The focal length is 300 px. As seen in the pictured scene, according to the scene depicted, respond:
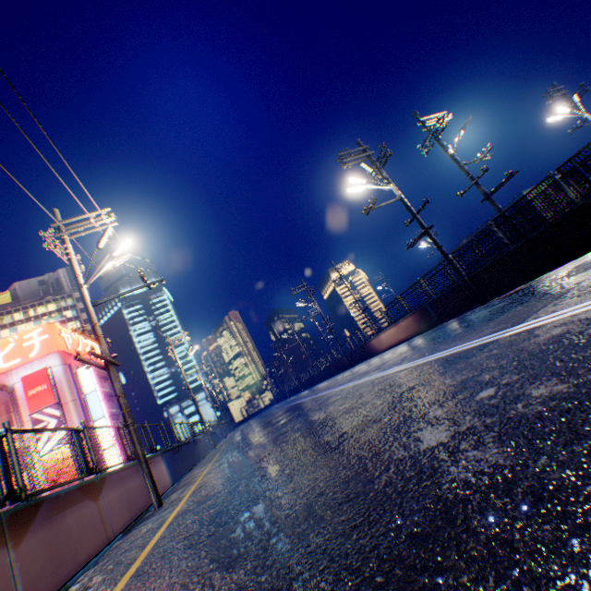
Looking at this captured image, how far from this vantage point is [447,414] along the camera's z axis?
2590 millimetres

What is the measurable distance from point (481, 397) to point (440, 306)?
13962 millimetres

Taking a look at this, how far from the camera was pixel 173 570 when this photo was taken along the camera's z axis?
264cm

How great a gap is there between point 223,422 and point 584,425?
57272 mm

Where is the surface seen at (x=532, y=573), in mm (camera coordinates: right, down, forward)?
(725, 852, 905)

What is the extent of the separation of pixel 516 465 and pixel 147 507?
9.88 m

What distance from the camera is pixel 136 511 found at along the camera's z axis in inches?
294

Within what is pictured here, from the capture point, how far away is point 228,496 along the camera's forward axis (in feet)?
14.0

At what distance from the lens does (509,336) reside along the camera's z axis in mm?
4133

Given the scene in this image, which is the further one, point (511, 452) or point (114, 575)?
point (114, 575)

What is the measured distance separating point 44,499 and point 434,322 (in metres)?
16.3

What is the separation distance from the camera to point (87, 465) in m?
6.84

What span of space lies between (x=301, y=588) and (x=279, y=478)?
7.78 feet

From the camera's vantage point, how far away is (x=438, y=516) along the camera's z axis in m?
1.39

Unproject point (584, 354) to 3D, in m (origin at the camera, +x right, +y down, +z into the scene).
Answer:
(2.16, 0.44, 2.22)

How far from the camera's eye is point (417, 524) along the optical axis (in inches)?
55.5

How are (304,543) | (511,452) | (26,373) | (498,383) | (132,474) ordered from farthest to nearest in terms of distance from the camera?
(26,373), (132,474), (498,383), (304,543), (511,452)

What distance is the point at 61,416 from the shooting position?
32.0 meters

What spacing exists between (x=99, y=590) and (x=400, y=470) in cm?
382

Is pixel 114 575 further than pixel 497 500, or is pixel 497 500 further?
pixel 114 575

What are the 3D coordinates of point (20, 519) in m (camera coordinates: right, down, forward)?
(-3.87, 3.16, 4.17)

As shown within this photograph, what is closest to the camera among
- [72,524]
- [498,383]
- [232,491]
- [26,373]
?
[498,383]

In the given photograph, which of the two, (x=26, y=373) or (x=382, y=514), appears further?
(x=26, y=373)
